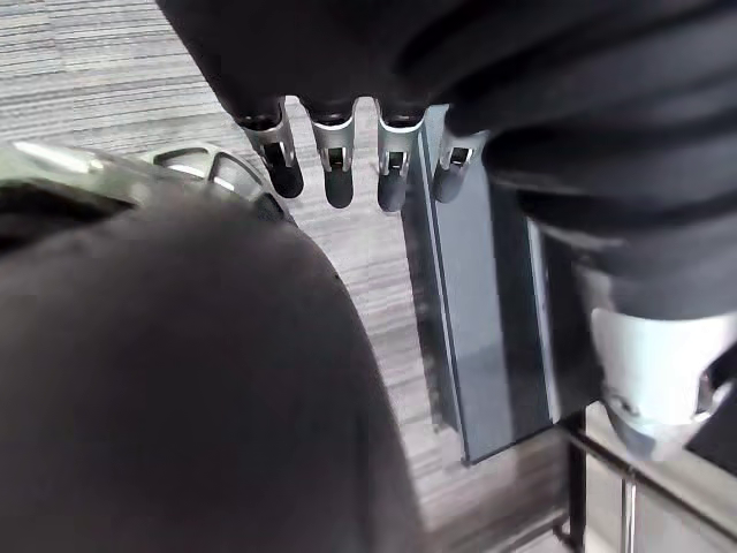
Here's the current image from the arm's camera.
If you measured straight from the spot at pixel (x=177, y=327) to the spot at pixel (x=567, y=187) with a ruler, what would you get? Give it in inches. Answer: about 3.5 inches
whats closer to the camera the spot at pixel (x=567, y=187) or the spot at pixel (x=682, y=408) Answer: the spot at pixel (x=567, y=187)
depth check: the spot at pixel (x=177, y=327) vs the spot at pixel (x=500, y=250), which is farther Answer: the spot at pixel (x=500, y=250)
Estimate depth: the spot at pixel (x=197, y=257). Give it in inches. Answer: about 4.2 inches
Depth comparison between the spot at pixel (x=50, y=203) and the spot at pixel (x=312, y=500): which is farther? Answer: the spot at pixel (x=50, y=203)
